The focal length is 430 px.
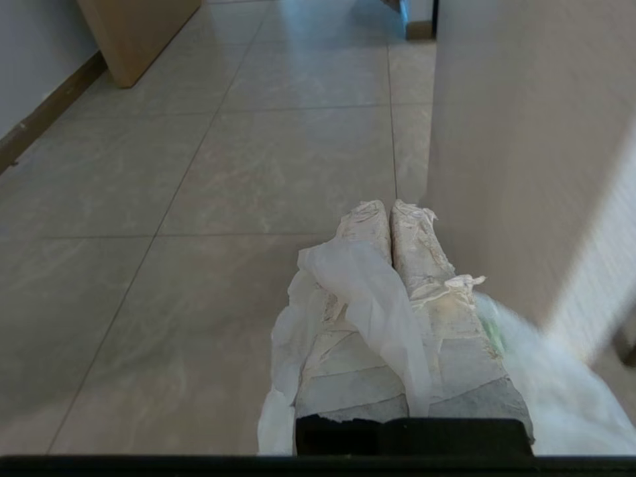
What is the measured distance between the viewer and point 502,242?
34.5 cm

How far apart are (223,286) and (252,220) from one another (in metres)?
0.214

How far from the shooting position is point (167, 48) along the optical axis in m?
2.038

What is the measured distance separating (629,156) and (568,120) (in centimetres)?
5.7

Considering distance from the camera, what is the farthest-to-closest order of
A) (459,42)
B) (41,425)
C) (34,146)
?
1. (34,146)
2. (41,425)
3. (459,42)

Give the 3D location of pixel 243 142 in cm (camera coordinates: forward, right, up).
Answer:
(139.3, -23.6, 30.4)

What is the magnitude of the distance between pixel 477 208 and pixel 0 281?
3.673ft

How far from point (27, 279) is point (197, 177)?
1.595 feet

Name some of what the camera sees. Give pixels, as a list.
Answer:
- trash bag [375,299]

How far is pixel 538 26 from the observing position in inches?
9.89

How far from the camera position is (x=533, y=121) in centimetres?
26.5

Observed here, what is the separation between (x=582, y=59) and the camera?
0.196 metres

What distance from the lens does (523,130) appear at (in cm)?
28.3

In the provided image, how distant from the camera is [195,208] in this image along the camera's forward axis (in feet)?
3.872

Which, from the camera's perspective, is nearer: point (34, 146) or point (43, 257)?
point (43, 257)

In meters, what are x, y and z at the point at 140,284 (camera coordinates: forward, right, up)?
(1.007, -0.402, -0.105)

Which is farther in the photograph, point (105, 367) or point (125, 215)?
point (125, 215)

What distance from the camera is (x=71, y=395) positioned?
0.828m
